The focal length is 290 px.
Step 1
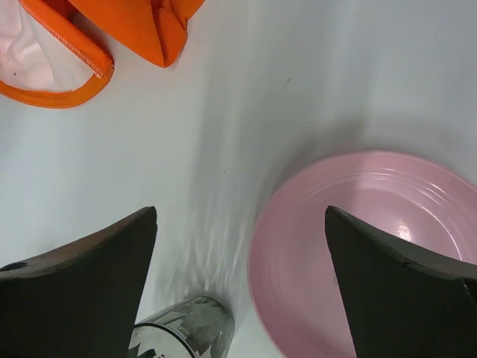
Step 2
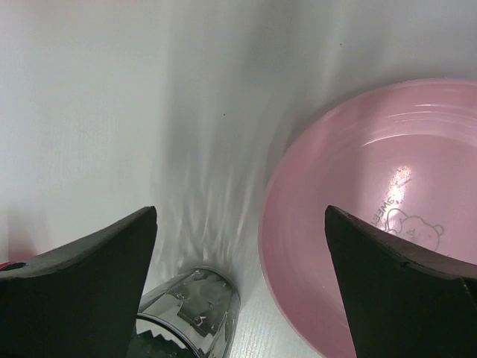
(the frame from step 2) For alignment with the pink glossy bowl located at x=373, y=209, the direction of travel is right.
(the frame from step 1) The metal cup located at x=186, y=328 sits 22.5 centimeters from the camera.
